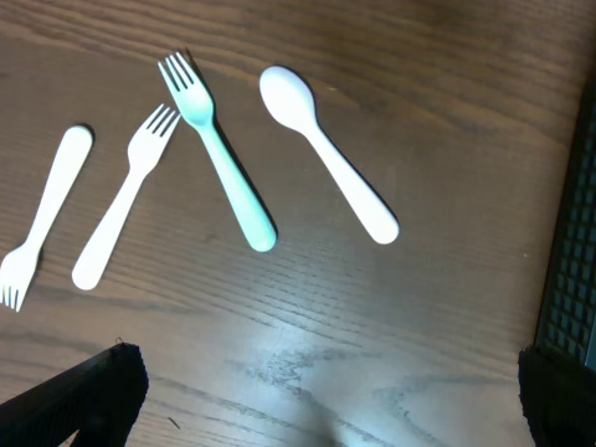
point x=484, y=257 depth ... 0.30 m.
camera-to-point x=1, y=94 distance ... 0.33 m.
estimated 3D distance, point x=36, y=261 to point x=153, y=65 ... 0.18 m.
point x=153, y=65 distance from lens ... 0.32 m.
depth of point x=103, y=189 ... 0.33 m.
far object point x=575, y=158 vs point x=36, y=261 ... Point x=36, y=261.
